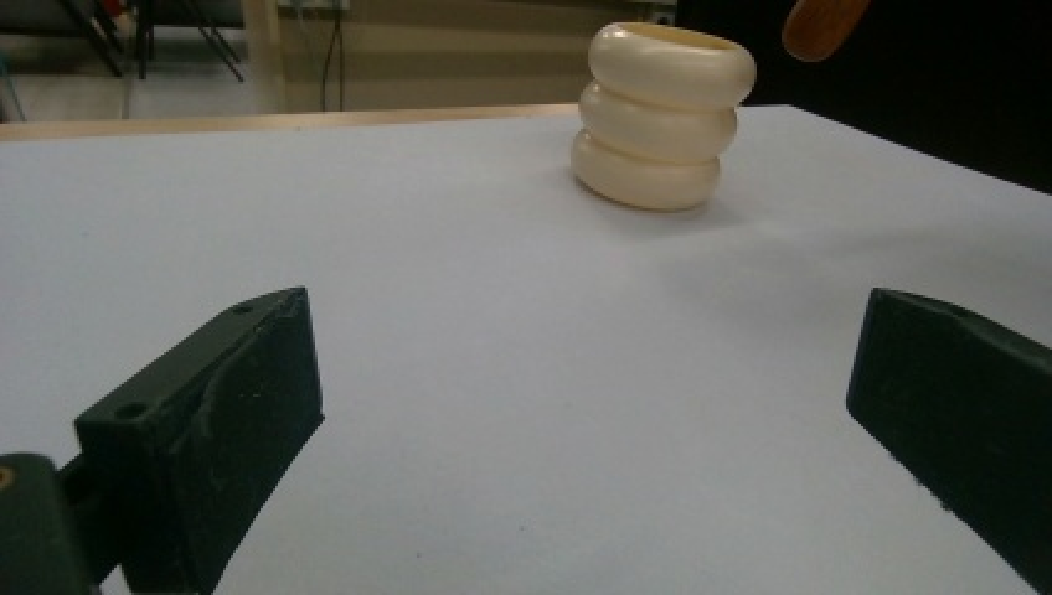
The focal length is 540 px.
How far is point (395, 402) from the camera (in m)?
0.189
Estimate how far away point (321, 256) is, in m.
0.259
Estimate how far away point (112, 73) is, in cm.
267.9
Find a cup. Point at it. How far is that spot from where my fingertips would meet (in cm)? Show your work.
Where the fingertips would meet: pixel (574, 307), depth ≈ 11.2 cm
Cup: pixel (658, 117), depth ≈ 31.7 cm
Ahead = object depth - fingertip depth = 31.7 - 11.2 = 20.5 cm
Right of the fingertips ≈ 6.8 cm
Down from the fingertips ≈ -10.8 cm
Distance = √(ahead² + right² + down²) = √(20.5² + 6.8² + (-10.8)²) = 24.1 cm
